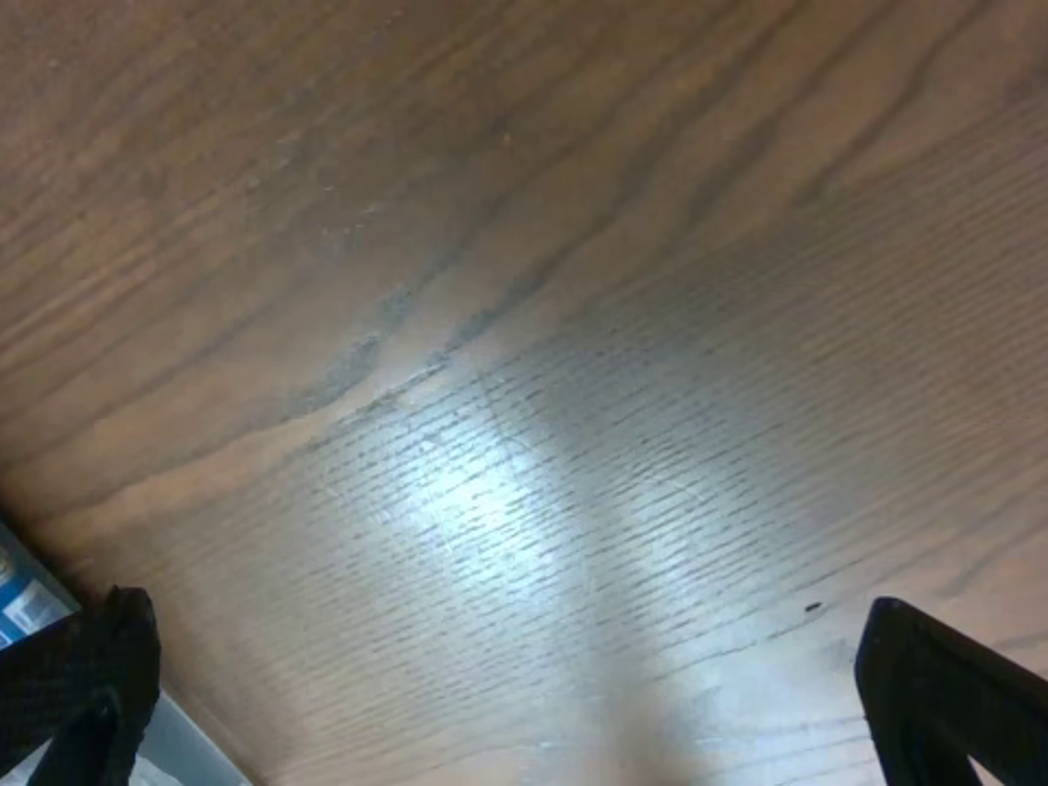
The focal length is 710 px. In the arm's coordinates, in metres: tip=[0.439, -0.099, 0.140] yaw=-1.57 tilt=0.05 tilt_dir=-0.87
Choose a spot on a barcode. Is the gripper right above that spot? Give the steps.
Barcode: at (36, 610)
Spot straight below the gripper: (493, 319)
Gap right in the picture ≈ -0.170 m
Gap up in the picture ≈ -0.106 m
Picture right, in the arm's axes = (cos(yaw), sin(yaw)) = (cos(-1.57), sin(-1.57)) = (0.001, -1.000)
Picture up, in the arm's axes = (-sin(yaw), cos(yaw)) = (1.000, 0.001)
Move = gap right × picture right + gap up × picture up = -0.170 × (0.001, -1.000) + (-0.106) × (1.000, 0.001) = (-0.106, 0.170) m
Target = tip + move = (0.439, -0.099) + (-0.106, 0.170) = (0.333, 0.071) m
Distance to move = √((-0.106)² + 0.170²) = 0.200 m
Lined up (within 0.02 m)? 0.200 ≥ 0.02, so no
